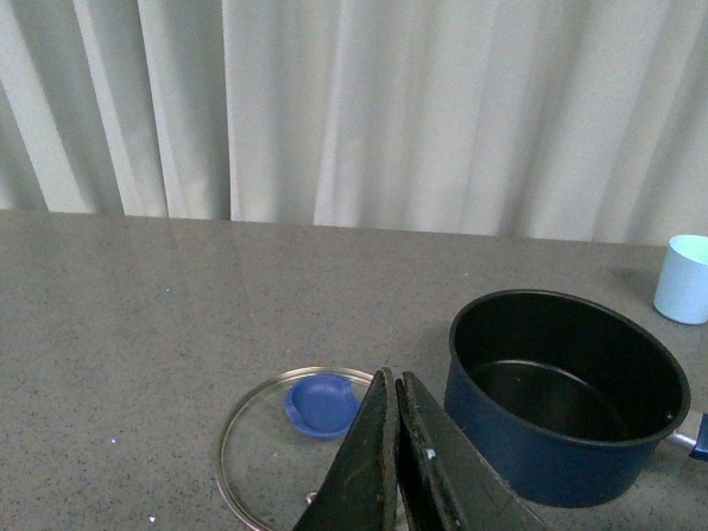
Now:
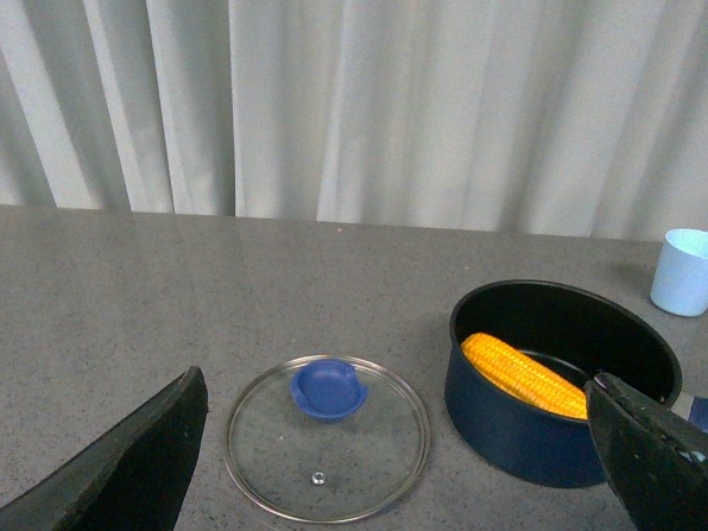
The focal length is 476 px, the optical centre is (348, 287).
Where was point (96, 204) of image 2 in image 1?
[89, 208]
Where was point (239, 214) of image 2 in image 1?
[234, 218]
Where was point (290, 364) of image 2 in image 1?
[285, 376]
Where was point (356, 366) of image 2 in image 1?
[353, 378]
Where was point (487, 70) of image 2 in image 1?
[487, 72]
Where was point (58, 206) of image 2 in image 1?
[50, 210]
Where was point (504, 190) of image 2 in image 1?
[504, 194]
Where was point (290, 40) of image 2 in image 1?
[285, 42]
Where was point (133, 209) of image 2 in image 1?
[126, 213]
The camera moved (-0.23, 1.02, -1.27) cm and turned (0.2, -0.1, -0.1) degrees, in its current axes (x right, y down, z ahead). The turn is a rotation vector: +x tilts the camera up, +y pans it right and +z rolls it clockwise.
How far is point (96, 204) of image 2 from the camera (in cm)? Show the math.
In image 1: (89, 208)
Lens distortion: small
Without the rotation = (89, 208) rotated by (-0.2, 0.1, 0.1) degrees = (90, 209)
Parallax in x = 90 - 96 = -6 px, too small to triangulate
Estimated depth ≈ 76.4 cm
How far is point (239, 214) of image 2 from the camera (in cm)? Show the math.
In image 1: (234, 218)
Lens distortion: small
Without the rotation = (234, 218) rotated by (-0.2, 0.1, 0.1) degrees = (235, 220)
Parallax in y = 220 - 214 = 6 px, too small to triangulate
Estimated depth ≈ 74.7 cm
